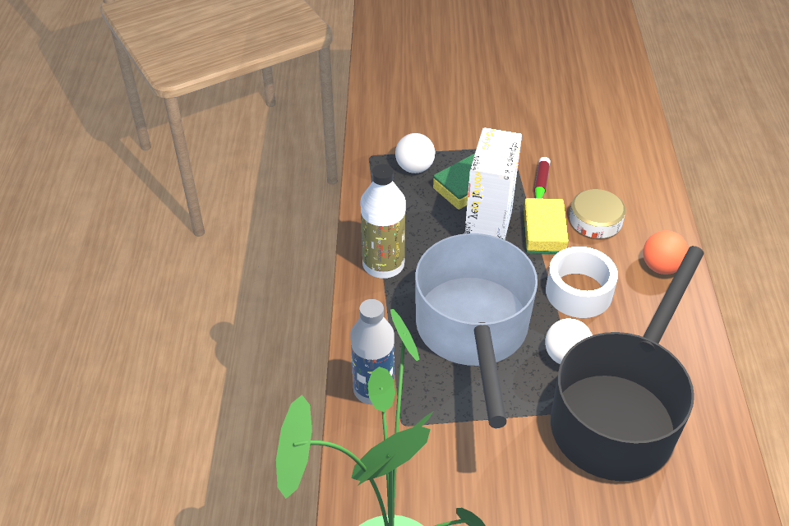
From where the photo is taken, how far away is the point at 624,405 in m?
1.278

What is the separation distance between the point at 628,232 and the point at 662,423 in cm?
36.2

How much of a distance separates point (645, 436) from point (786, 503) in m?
0.816

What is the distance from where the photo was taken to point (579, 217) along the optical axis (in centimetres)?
148.2

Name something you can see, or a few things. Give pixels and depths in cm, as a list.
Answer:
- can (597, 214): 148.3 cm
- box (492, 182): 136.5 cm

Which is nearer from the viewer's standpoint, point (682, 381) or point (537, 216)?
point (682, 381)

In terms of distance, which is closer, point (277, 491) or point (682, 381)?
point (682, 381)

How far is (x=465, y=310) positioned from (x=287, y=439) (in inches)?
24.40

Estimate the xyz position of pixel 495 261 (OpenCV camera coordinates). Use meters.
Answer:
(0.149, -0.002, 1.397)

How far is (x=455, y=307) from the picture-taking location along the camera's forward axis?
139.3 cm

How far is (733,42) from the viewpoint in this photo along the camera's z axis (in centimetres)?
294.5

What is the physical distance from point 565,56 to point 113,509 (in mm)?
1256

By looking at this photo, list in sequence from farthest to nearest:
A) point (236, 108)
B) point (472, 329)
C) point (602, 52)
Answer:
point (236, 108), point (602, 52), point (472, 329)

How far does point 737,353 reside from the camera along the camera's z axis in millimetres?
2129

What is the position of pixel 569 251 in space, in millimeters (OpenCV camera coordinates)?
(262, -17, 1410)

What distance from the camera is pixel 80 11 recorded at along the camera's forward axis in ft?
10.017

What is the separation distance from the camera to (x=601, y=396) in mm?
1288

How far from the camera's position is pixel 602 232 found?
1.480 meters
